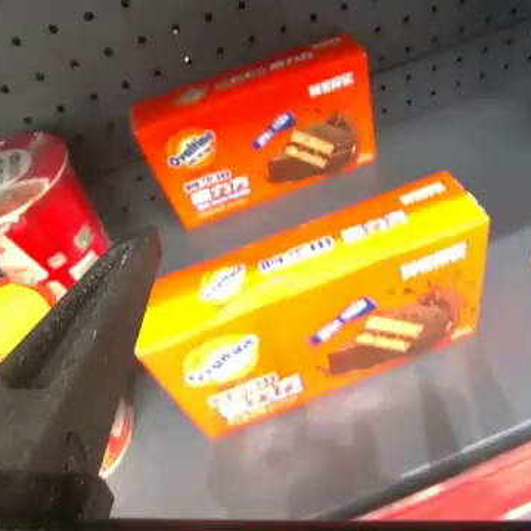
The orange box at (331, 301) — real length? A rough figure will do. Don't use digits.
Seven inches
